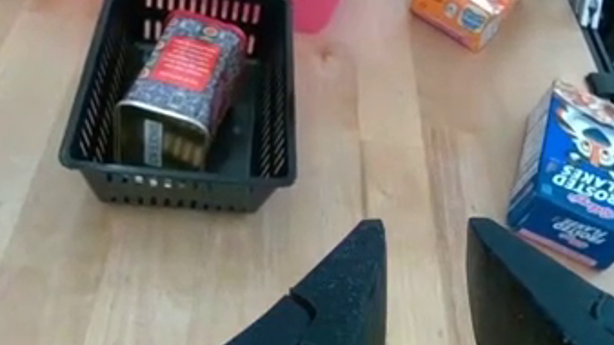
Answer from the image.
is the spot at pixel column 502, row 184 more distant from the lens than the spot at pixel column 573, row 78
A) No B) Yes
A
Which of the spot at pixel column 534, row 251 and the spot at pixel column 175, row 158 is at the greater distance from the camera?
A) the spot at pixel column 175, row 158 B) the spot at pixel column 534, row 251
A
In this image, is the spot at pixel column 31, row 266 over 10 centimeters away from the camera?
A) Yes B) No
A
